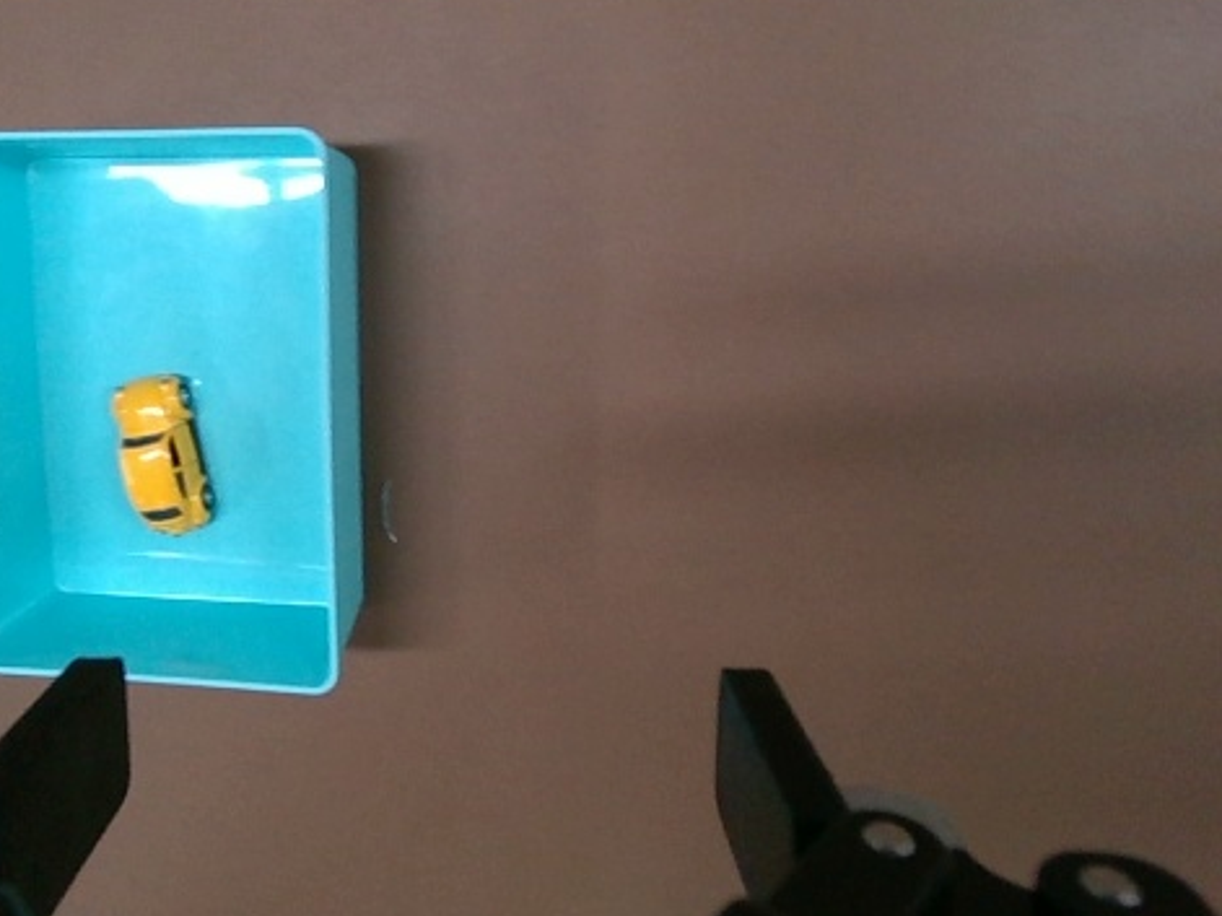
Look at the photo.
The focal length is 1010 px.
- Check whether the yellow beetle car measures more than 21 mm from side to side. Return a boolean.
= True
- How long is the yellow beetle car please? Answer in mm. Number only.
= 103
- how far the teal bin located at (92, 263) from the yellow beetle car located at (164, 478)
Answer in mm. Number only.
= 154
